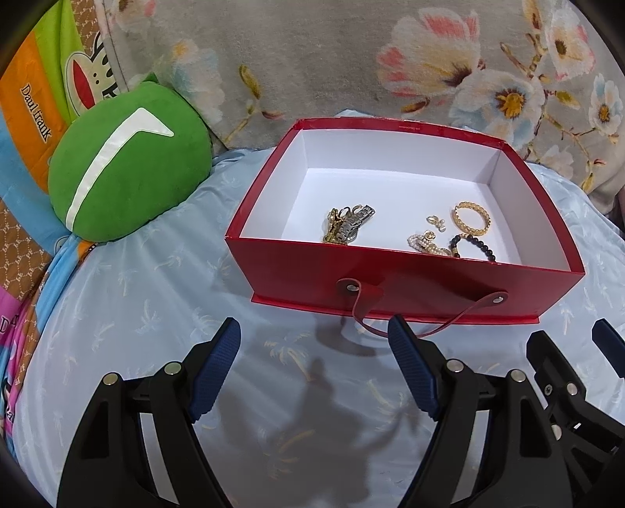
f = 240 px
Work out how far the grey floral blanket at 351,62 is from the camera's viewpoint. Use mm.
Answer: 293 millimeters or so.
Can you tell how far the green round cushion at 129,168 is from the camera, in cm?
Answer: It's about 30.3 centimeters away.
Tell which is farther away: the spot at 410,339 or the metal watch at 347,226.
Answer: Probably the metal watch at 347,226.
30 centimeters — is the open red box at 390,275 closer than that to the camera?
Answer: yep
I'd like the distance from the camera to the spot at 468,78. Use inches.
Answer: Its depth is about 10.1 inches.
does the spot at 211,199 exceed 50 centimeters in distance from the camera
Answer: nope
